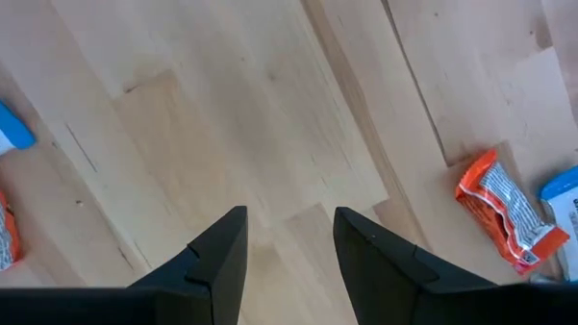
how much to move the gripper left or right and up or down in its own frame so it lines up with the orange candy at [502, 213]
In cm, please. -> right: 14.0; down: 4.1
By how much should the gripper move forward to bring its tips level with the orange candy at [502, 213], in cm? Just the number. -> 8.3
